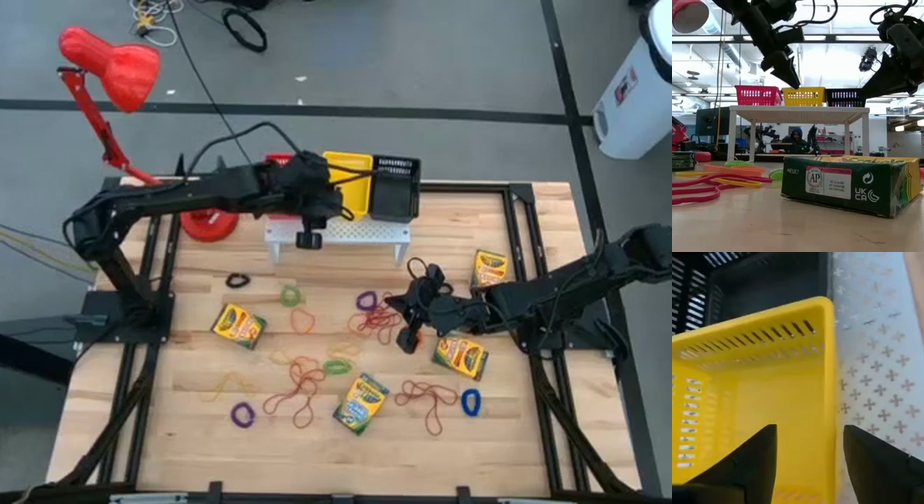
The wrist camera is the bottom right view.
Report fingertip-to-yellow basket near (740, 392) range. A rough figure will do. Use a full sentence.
From the fingertips, the distance to the yellow basket near (740, 392) comes to 11 centimetres.
